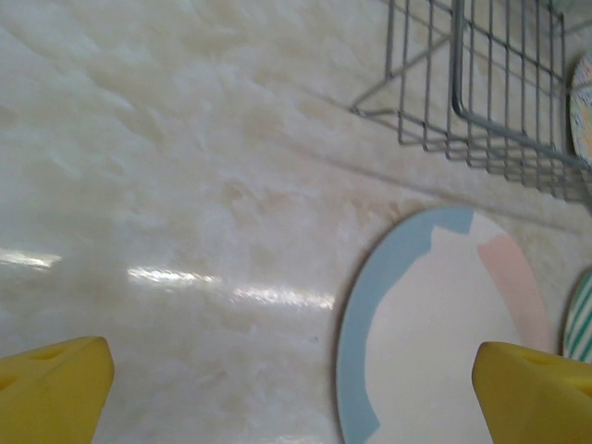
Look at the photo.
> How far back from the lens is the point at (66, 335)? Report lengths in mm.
~177 millimeters
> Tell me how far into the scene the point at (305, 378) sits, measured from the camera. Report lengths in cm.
~23.5 centimeters
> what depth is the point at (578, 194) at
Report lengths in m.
~0.425 meters
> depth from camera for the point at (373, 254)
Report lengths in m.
~0.264 meters
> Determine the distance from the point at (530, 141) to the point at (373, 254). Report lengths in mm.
~119 millimeters
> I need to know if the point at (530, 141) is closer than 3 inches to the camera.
No
